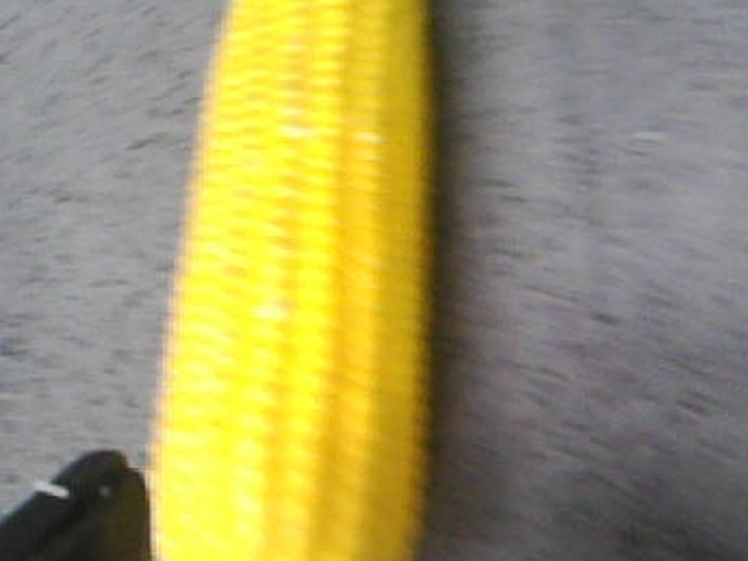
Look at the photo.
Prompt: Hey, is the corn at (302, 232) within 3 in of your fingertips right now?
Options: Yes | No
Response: No

